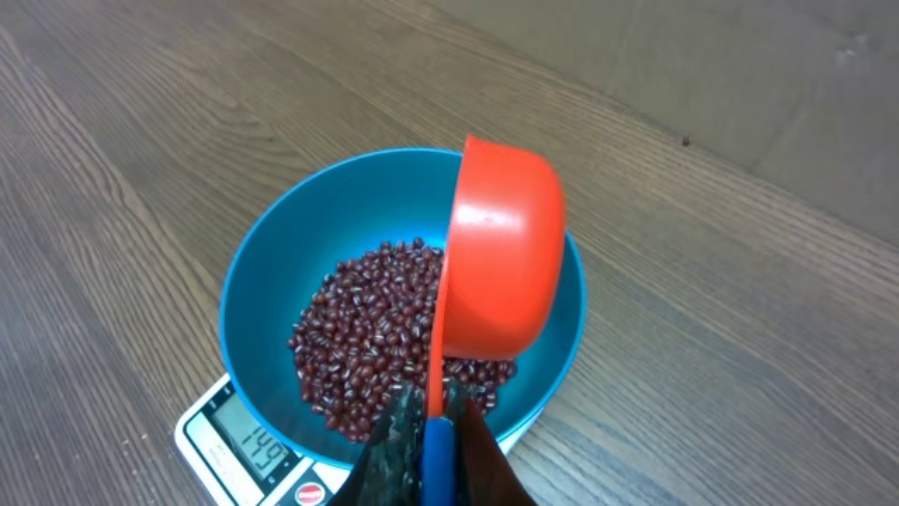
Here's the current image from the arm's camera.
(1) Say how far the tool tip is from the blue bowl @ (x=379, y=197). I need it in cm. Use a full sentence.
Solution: Measured at the fingertips, my distance to the blue bowl @ (x=379, y=197) is 19.4 cm.
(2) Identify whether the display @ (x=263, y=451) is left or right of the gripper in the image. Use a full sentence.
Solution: To line up with the display @ (x=263, y=451), the gripper must shift left.
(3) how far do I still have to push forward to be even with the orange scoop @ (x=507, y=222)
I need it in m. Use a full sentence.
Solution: To be level with the orange scoop @ (x=507, y=222), the gripper must still advance 0.035 m.
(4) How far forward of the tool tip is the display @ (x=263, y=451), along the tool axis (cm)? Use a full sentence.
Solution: In the gripper's forward direction, the gap from the tips to the display @ (x=263, y=451) measures 11.0 cm.
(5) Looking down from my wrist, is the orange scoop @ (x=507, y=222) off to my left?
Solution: No
